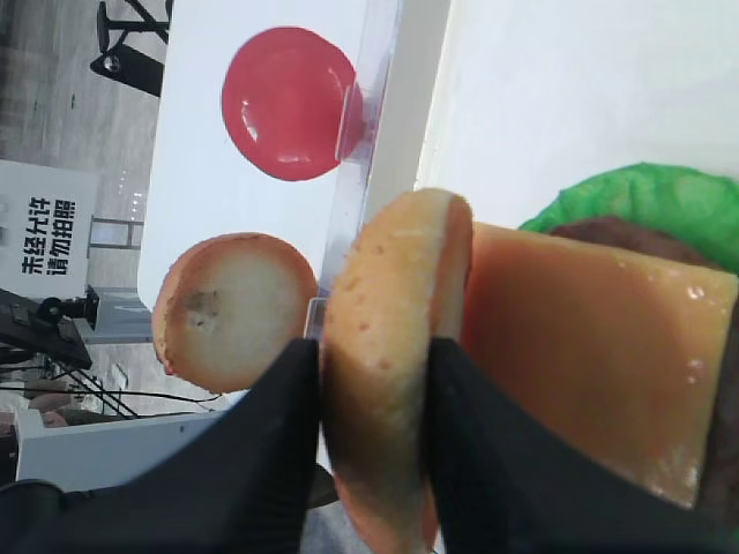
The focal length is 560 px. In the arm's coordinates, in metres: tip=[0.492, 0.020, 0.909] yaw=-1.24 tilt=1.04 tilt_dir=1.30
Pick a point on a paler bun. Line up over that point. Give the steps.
Paler bun: at (237, 293)
Spot straight below the gripper: (551, 367)
Error right in the picture ≈ -0.196 m
Error up in the picture ≈ 0.029 m
Picture right, in the arm's axes = (cos(yaw), sin(yaw)) = (cos(-1.24), sin(-1.24)) = (0.325, -0.946)
Picture up, in the arm's axes = (-sin(yaw), cos(yaw)) = (0.946, 0.325)
Move = error right · picture right + error up · picture up = -0.196 · (0.325, -0.946) + 0.029 · (0.946, 0.325) = (-0.036, 0.195) m
New position = tip + move = (0.492, 0.020) + (-0.036, 0.195) = (0.456, 0.215) m
Distance to move = √((-0.036)² + 0.195²) = 0.198 m
Lined up already (within 0.02 m)? 0.198 ≥ 0.02, so no
